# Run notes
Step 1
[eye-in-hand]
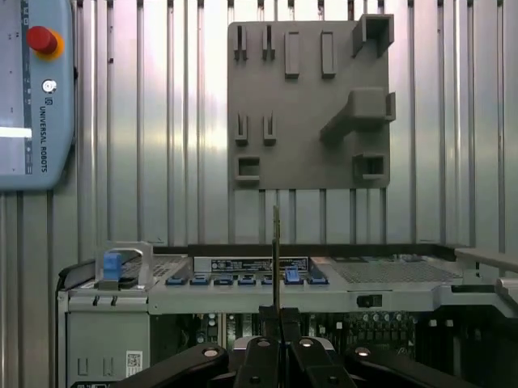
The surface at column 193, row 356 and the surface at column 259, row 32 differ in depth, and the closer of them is the surface at column 193, row 356.
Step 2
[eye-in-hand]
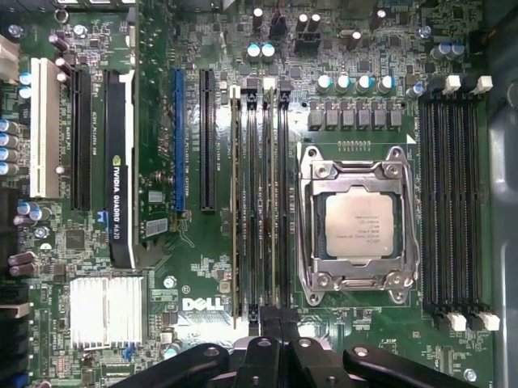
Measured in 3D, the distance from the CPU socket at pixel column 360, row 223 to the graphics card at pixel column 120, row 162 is 143 millimetres.
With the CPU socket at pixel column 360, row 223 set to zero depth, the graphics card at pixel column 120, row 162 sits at -63 millimetres.
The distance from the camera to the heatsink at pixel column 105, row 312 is 195 millimetres.
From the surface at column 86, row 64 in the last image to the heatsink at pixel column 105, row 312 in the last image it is 159 millimetres.
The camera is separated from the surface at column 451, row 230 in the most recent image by 210 millimetres.
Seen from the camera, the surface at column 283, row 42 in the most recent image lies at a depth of 211 millimetres.
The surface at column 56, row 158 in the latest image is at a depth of 201 millimetres.
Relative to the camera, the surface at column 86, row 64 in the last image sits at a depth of 209 millimetres.
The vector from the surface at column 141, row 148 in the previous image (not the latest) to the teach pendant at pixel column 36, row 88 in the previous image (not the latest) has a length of 139 millimetres.
